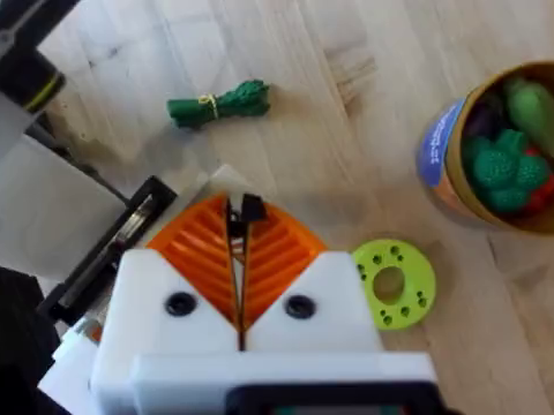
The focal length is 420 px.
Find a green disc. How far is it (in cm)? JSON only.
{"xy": [394, 280], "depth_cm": 42.7}
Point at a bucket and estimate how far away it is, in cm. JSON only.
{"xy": [503, 143], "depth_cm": 34.7}
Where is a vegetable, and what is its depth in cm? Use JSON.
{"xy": [217, 105], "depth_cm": 41.1}
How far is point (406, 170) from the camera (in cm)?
43.0
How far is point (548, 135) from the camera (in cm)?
35.5
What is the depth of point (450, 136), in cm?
34.4
